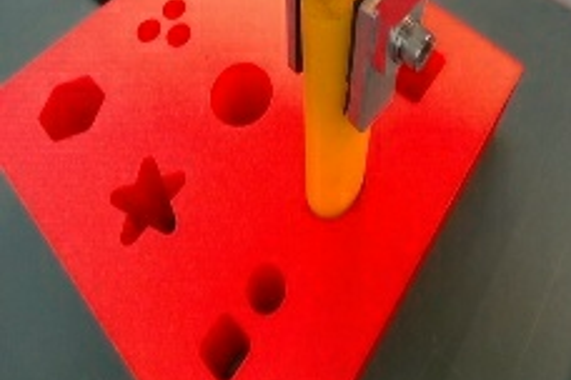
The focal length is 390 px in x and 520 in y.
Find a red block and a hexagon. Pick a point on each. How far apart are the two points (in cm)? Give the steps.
Red block: pixel (171, 198), depth ≈ 20.4 cm
Hexagon: pixel (71, 106), depth ≈ 23.3 cm
Gap across the image ≈ 8.1 cm
Depth gap = 23.3 - 20.4 = 2.9 cm
Total distance = sqrt(gap across the image^2 + depth gap^2) = sqrt(8.1^2 + 2.9^2) = 8.6 cm
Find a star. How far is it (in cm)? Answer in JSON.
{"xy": [146, 203], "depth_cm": 20.8}
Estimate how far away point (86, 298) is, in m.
0.172
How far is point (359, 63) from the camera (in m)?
0.122
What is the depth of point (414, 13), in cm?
11.2
